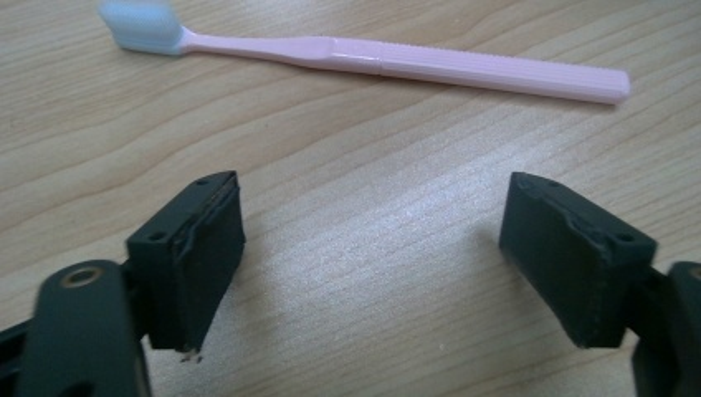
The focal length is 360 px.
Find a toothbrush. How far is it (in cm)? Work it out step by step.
Pixel: (143, 20)
Edge pixels: (105, 20), (627, 79)
Apparent size = sqrt((627 - 105)^2 + (79 - 20)^2) = 525 px
Real size: about 18.6 cm
Distance = focal length * real size / apparent size = 360 * 18.6 / 525 = 12.8 cm
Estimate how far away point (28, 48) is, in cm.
14.0
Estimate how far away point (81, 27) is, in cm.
14.4
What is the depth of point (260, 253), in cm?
10.5
